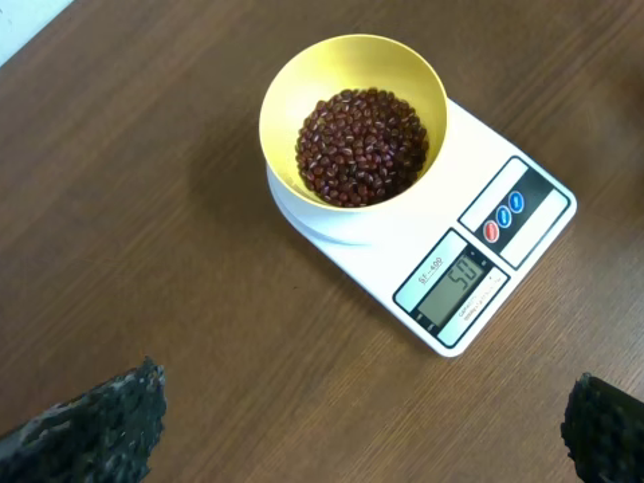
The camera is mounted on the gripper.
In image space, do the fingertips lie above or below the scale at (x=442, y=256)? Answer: below
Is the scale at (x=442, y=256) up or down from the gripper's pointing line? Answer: down
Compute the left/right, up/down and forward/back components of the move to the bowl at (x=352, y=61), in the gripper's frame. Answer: left: 1.4 cm, then up: 5.3 cm, then forward: 25.2 cm
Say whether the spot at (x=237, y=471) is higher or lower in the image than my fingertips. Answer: lower
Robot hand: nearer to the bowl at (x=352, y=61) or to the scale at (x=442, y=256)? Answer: the scale
